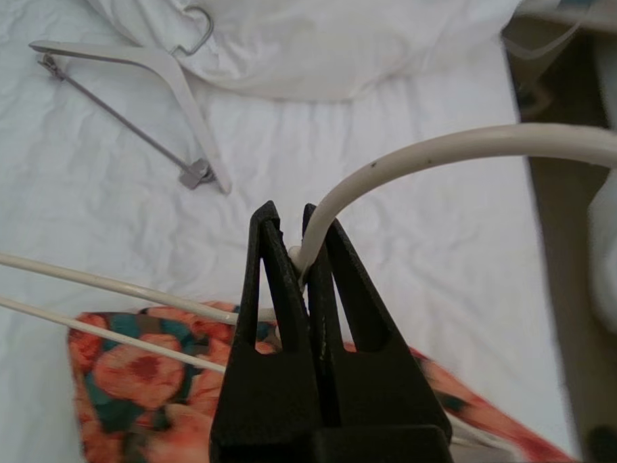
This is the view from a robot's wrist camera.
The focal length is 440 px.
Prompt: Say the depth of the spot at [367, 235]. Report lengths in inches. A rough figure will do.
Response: around 27 inches

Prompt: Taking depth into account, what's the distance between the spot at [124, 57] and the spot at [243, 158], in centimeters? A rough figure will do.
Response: around 27 centimeters

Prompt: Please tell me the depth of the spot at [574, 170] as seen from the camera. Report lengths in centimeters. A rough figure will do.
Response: around 162 centimeters

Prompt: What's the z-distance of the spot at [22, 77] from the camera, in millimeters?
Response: around 704 millimeters

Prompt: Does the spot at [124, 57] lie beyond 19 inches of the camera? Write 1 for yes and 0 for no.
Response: 1

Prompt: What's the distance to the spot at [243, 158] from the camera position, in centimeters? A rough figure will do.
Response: around 72 centimeters

